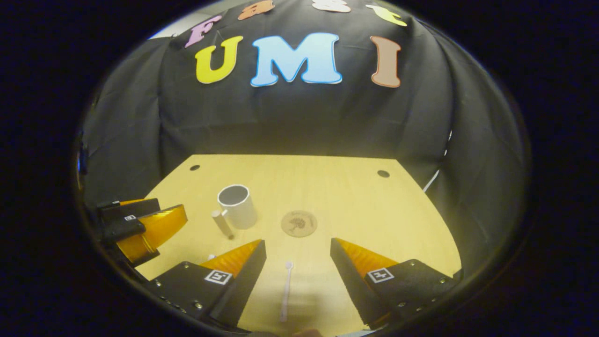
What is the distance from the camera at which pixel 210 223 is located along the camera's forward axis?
32.3 centimetres

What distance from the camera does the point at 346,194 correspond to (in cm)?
45.4

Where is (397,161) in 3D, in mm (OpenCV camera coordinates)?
(489, -66, 644)

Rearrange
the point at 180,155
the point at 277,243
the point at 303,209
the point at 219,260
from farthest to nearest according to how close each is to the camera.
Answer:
the point at 180,155
the point at 303,209
the point at 277,243
the point at 219,260

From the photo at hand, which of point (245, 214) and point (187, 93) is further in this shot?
point (187, 93)

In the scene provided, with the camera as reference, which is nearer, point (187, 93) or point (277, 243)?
point (277, 243)

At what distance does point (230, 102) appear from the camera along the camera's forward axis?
56.4 cm

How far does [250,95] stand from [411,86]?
71.5cm

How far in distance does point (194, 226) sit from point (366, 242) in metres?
0.437

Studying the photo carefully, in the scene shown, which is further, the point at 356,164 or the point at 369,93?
the point at 356,164

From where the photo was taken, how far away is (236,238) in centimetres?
29.2

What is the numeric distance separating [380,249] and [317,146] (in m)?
0.528

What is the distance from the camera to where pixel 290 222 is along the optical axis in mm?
350

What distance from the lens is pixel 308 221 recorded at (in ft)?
1.161

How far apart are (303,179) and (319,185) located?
2.78 inches

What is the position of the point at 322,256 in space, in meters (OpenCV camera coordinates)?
(0.047, 0.198, 0.265)

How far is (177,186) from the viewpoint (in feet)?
1.492

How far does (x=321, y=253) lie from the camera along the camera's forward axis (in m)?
0.272

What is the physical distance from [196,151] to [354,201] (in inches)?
33.75

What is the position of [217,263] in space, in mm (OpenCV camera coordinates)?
(-64, 80, 84)

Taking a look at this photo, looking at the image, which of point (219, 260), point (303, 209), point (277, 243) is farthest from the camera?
point (303, 209)

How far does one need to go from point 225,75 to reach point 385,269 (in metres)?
0.816

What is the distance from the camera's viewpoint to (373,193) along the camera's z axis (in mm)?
447
